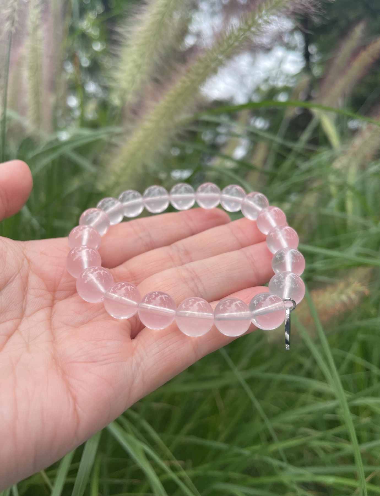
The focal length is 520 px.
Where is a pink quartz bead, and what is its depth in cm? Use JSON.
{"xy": [194, 316], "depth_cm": 14.2}
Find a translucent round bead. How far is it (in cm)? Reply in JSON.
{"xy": [157, 310], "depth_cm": 14.4}
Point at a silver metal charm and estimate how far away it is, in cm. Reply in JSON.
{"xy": [288, 322], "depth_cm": 14.3}
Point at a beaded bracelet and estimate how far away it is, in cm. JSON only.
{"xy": [191, 307], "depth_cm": 14.4}
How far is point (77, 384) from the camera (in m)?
0.128
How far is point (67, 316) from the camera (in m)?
0.147
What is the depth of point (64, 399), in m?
0.125
